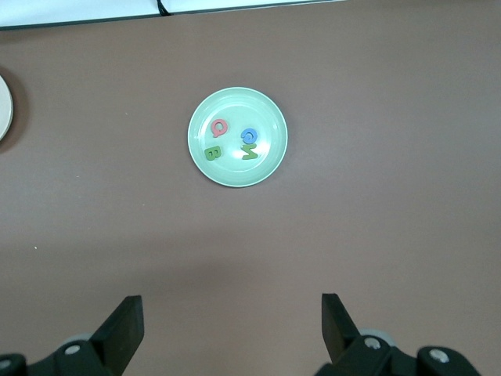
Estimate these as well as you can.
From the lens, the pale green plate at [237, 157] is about 616 mm away.
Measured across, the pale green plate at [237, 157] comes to 197 mm.
